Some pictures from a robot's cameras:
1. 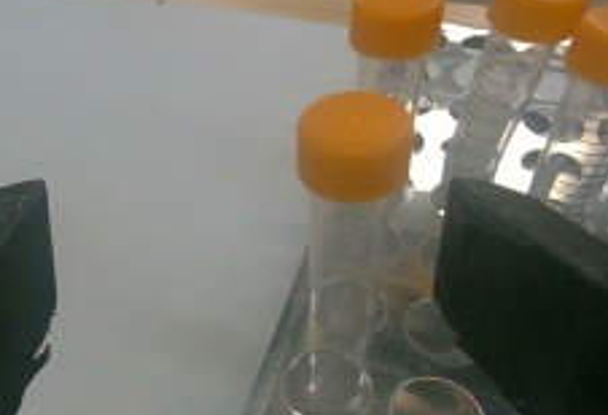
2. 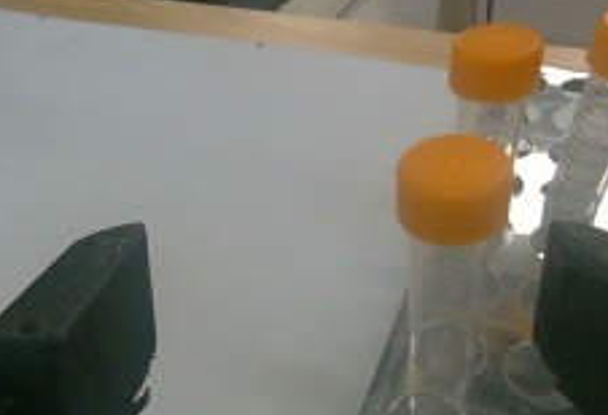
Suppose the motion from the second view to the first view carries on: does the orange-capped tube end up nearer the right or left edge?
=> left
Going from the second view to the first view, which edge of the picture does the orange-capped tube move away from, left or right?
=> right
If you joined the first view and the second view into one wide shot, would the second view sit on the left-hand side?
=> yes
